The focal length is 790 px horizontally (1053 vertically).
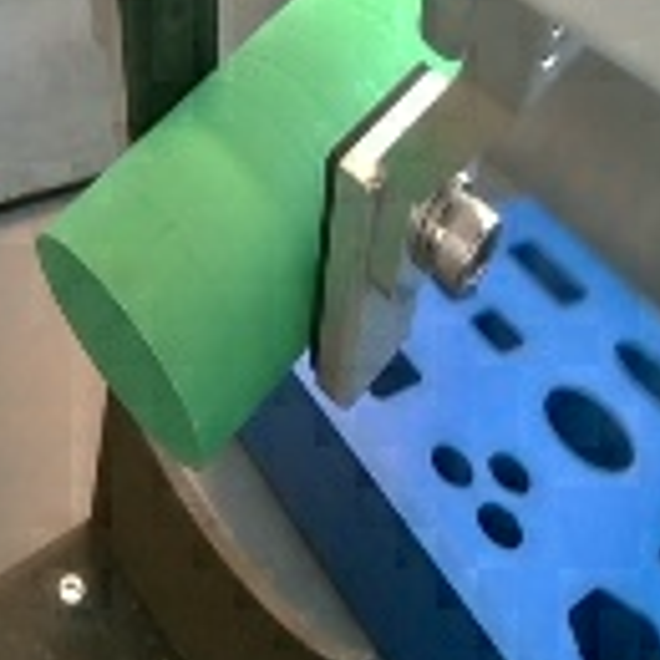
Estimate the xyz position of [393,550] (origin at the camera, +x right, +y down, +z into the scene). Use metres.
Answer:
(0.024, 0.064, 0.309)

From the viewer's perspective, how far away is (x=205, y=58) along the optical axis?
0.147m

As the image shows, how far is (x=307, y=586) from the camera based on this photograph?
0.335 metres

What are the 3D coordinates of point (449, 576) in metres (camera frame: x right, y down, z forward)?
(0.043, 0.068, 0.293)

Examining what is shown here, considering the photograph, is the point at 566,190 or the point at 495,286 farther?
the point at 566,190

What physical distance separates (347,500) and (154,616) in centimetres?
8.6

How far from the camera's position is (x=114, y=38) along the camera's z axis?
135 millimetres

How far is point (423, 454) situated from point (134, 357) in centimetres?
22.2

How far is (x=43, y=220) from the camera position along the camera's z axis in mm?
431

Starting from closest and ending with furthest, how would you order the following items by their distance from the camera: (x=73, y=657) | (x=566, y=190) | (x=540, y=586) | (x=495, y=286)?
(x=73, y=657) → (x=540, y=586) → (x=495, y=286) → (x=566, y=190)

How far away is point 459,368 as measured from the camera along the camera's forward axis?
376mm

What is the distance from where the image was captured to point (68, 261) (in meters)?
0.121

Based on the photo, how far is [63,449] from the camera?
336mm

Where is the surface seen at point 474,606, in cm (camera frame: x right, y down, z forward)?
(5.1, 7.4, 28.8)

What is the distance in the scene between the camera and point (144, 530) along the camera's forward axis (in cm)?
28.3

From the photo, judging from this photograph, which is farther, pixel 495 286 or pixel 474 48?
pixel 495 286

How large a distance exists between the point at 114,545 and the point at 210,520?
0.061 meters

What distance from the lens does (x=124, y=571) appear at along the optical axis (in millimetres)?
299

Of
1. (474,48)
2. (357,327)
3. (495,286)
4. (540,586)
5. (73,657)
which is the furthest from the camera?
(495,286)

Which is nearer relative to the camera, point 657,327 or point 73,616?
point 73,616

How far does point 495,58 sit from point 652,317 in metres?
0.391

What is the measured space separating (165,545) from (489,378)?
0.563 feet

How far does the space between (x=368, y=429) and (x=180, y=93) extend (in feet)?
0.650
